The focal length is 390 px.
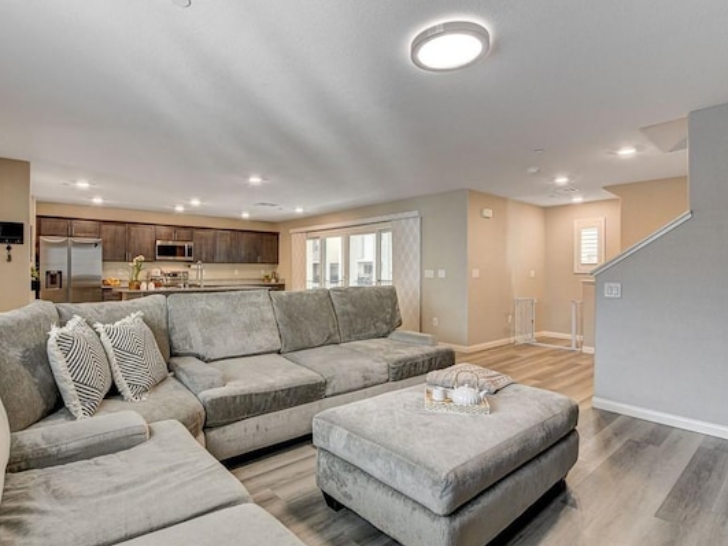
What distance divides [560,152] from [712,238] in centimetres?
147

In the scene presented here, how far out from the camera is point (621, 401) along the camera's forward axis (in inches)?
136

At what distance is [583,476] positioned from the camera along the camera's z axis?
2.33 m

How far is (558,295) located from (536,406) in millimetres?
5699

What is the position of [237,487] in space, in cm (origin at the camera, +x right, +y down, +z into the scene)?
(-43, 72, 129)

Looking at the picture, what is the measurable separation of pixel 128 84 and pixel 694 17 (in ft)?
10.3

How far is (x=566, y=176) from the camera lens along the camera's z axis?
16.1 feet

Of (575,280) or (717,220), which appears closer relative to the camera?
(717,220)

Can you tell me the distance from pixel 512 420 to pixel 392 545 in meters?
0.78

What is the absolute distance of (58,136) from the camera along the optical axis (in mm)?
3382

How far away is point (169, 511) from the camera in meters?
1.13

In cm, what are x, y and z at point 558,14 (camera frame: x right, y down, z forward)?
(91, -121, 185)

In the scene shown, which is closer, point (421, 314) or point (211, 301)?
point (211, 301)

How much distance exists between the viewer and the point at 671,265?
324 centimetres

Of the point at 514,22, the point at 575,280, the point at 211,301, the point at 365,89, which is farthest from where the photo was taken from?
the point at 575,280

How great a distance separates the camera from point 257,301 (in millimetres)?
3367

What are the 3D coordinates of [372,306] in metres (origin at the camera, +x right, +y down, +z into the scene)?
(0.08, 0.36, 4.11)

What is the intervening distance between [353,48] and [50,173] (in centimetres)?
461

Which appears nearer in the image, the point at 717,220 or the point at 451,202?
the point at 717,220

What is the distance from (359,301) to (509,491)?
256 centimetres

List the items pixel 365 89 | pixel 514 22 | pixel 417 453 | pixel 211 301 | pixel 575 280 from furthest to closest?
pixel 575 280, pixel 211 301, pixel 365 89, pixel 514 22, pixel 417 453

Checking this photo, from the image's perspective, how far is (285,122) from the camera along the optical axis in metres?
3.12

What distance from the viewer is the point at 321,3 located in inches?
68.0
